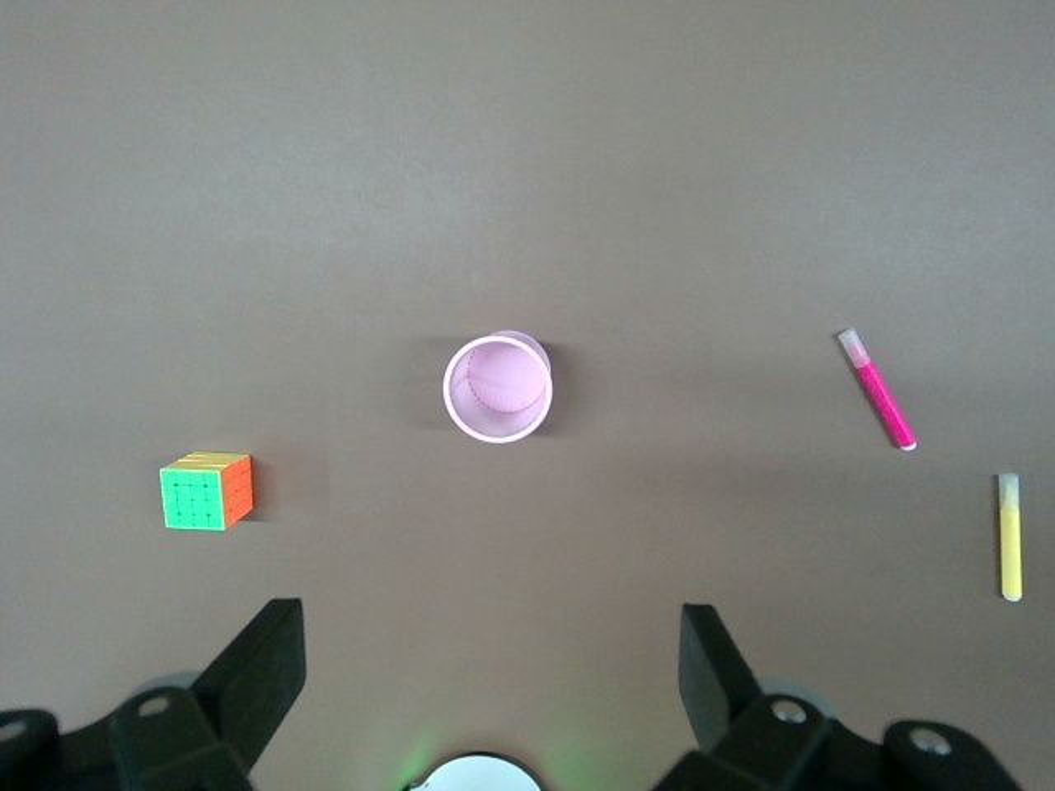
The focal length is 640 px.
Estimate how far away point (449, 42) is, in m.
0.57
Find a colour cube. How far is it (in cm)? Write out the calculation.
Pixel: (206, 486)
Opposite edges: (206, 452), (206, 529)
Size in pixels = 529 − 452 = 77 px
True size ≈ 7.9 cm
Depth = focal length × true size ÷ size in pixels = 640 × 7.9 ÷ 77 = 65.7 cm
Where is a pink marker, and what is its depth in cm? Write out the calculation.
Pixel: (869, 374)
Opposite edges: (845, 332), (910, 448)
Size in pixels = √((910 − 845)² + (448 − 332)²) = 133 px
True size ≈ 12.9 cm
Depth = focal length × true size ÷ size in pixels = 640 × 12.9 ÷ 133 = 62.1 cm
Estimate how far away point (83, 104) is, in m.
0.60
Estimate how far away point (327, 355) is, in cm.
63.0
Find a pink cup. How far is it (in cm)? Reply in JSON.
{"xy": [497, 379], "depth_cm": 62.0}
